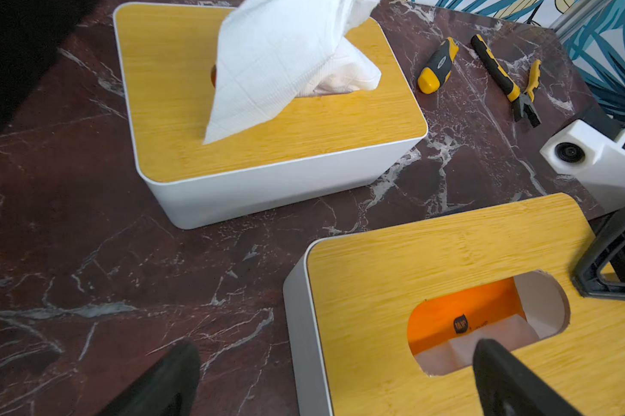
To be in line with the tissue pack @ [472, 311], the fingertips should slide 98 millimeters right.
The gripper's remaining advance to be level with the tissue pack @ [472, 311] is 85 millimeters.
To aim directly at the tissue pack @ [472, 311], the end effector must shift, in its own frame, down.
